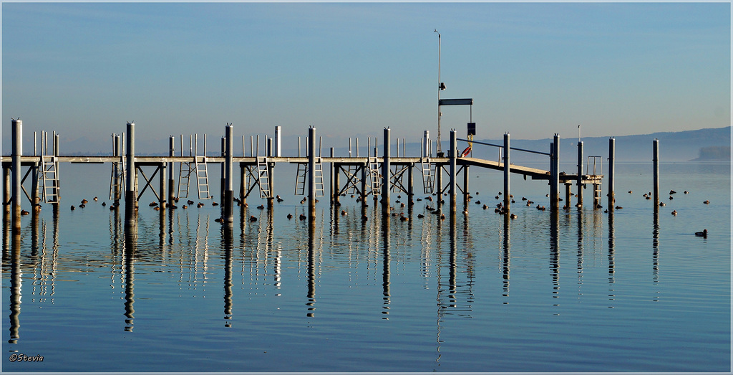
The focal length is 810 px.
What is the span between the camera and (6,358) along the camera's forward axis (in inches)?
619

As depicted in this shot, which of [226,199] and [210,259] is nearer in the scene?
[210,259]

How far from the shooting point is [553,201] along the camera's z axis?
5328cm

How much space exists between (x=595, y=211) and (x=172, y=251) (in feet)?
109

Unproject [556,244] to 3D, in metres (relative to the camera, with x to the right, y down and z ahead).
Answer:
(8.24, 2.45, 35.00)

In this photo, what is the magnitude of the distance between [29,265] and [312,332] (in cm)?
1410

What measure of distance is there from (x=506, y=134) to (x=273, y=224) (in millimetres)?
17122

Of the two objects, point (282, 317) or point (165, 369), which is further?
point (282, 317)

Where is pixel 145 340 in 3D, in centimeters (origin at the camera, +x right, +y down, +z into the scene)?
(-464, 322, 1695)

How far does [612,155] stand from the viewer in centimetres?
5800

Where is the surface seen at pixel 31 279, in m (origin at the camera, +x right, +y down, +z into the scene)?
(-10.13, 2.79, 24.39)

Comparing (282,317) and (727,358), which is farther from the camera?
(282,317)

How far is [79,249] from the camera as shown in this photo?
32.4 metres

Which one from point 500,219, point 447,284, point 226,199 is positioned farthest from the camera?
point 500,219

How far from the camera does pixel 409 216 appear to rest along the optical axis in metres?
49.3

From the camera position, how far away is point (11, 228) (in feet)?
123

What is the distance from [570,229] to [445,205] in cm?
2178

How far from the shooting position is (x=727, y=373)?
15023mm

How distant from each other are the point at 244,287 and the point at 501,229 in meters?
21.3

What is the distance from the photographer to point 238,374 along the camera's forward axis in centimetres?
1480

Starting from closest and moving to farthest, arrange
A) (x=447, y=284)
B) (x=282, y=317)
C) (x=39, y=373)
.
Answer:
(x=39, y=373) < (x=282, y=317) < (x=447, y=284)

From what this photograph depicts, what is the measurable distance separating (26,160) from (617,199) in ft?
180

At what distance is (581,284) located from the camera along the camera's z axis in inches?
955
